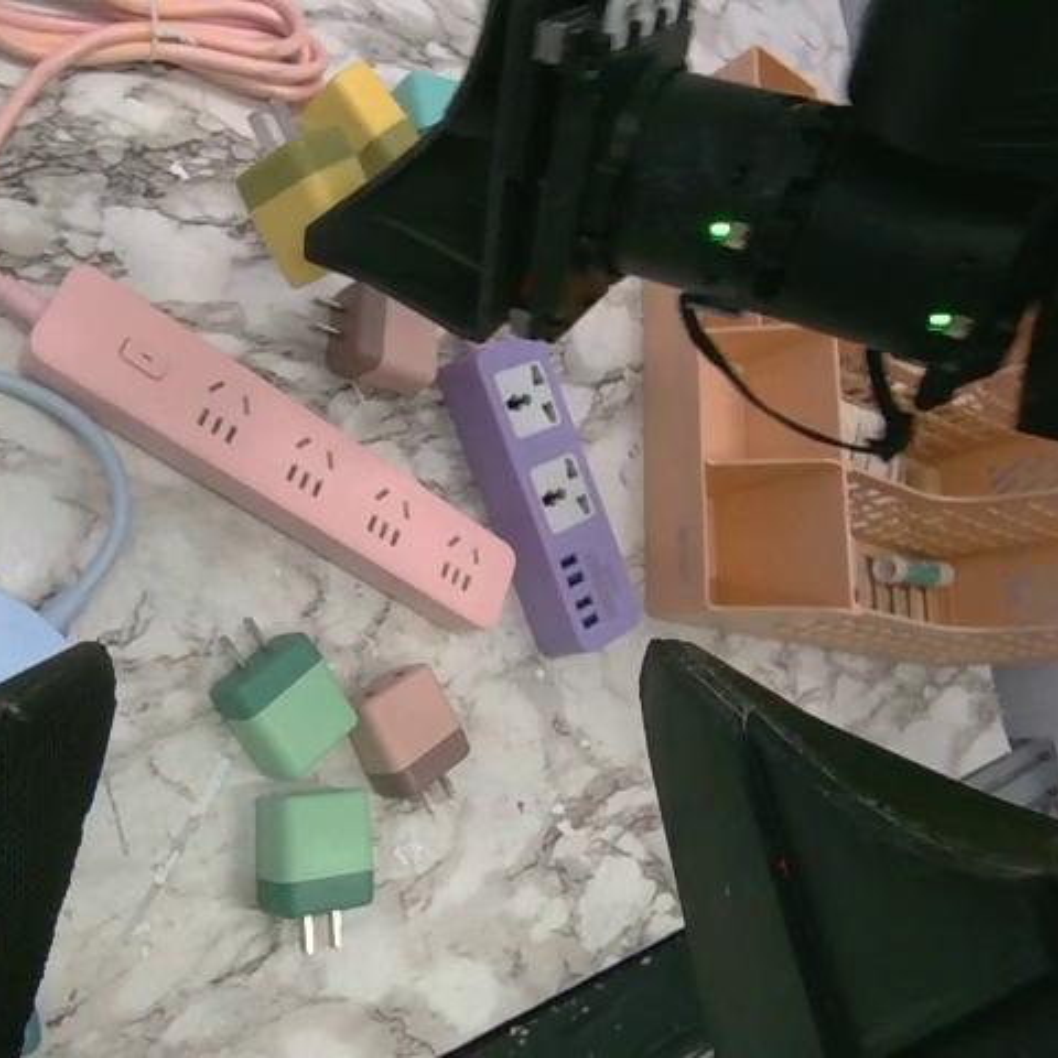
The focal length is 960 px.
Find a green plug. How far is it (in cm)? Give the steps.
Position in the image: (281, 699)
Opposite edges: (232, 730), (324, 662)
Span in pixels = sqrt((324 - 232)^2 + (730 - 662)^2) = 114 px
Physical span: about 4.4 cm
Depth = focal length * physical span / span in pixels = 960 * 4.4 / 114 = 37.1 cm
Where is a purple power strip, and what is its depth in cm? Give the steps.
Position in the image: (514, 428)
Opposite edges: (490, 516), (592, 479)
Span in pixels = sqrt((592 - 490)^2 + (516 - 479)^2) = 109 px
Physical span: about 5.6 cm
Depth = focal length * physical span / span in pixels = 960 * 5.6 / 109 = 49.3 cm
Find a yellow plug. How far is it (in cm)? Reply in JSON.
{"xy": [307, 175], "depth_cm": 32.1}
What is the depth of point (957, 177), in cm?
22.3
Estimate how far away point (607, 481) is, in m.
0.540
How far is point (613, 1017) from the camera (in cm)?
47.6
